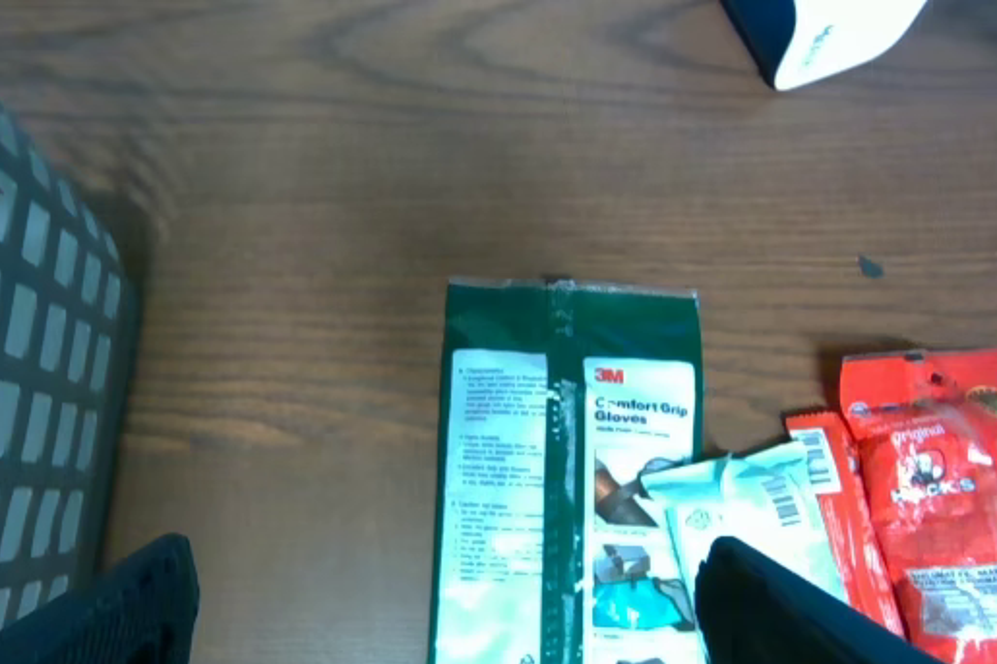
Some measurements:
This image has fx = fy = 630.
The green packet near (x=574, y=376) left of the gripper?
no
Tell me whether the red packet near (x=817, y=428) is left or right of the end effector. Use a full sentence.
The side of the gripper that the red packet near (x=817, y=428) is on is the right.
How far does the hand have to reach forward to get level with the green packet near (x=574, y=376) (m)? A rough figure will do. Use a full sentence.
The approach-axis offset between the TCP and the green packet near (x=574, y=376) is 0.22 m.
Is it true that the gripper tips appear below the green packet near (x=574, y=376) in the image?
Yes.
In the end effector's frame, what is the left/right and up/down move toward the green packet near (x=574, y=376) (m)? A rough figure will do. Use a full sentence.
To center the green packet near (x=574, y=376) on the tool axis, the gripper moves 0.07 m right and 0.09 m down.
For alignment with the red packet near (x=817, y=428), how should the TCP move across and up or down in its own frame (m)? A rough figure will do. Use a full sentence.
The sideways and vertical offset from the gripper's axis to the red packet near (x=817, y=428) is 0.19 m right and 0.11 m down.
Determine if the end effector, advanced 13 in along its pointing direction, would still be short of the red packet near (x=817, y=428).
no
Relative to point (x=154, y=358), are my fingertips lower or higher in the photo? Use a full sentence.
In the photo, the fingertips appear lower than point (x=154, y=358).
